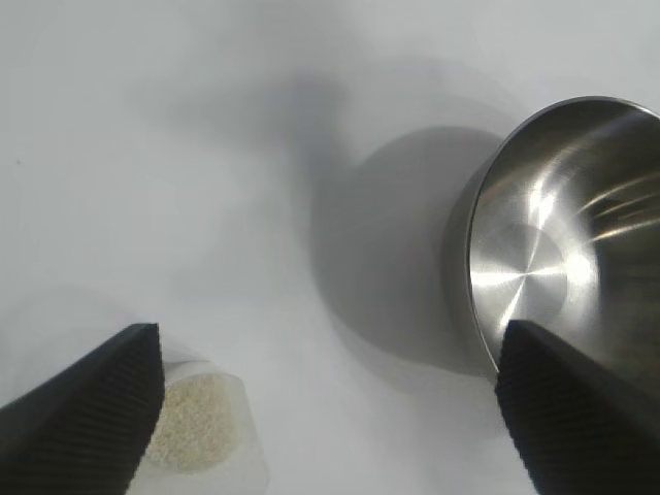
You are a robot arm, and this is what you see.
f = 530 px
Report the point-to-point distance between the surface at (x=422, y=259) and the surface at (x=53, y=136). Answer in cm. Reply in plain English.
Approximately 24.3 cm.
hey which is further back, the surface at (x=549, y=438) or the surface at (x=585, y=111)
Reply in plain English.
The surface at (x=585, y=111), I'd say.
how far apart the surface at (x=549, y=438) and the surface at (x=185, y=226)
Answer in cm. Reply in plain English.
Straight line: 27.1 cm.
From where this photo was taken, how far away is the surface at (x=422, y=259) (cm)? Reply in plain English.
37.0 cm from the camera.
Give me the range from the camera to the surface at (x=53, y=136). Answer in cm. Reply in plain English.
It's 31.6 cm away.
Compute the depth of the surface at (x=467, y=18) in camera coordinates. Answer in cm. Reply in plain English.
39.4 cm from the camera.
